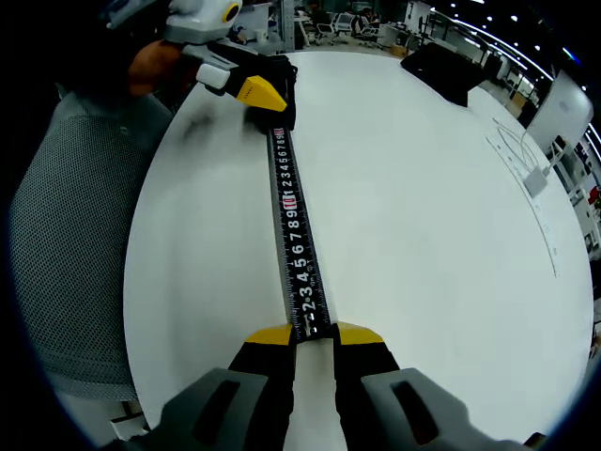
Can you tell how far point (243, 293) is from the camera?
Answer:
0.136 m
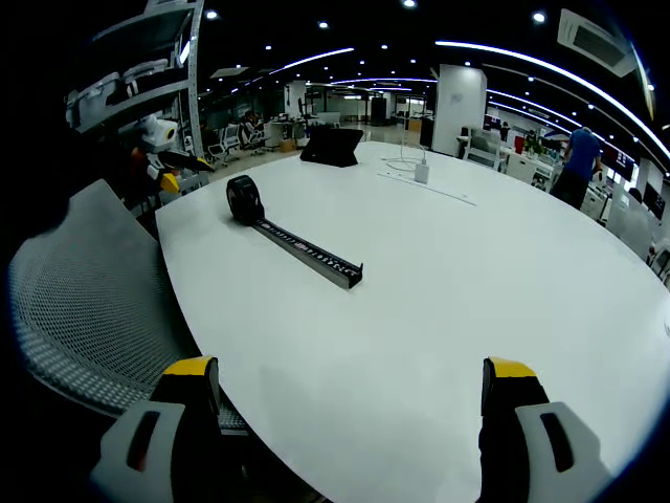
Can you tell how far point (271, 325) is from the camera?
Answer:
0.221 m
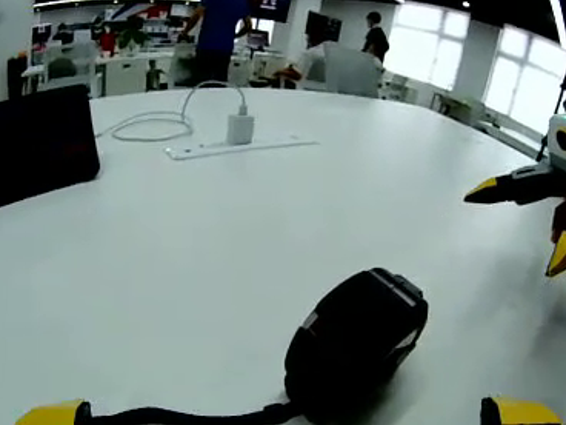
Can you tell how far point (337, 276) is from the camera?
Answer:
0.297 m
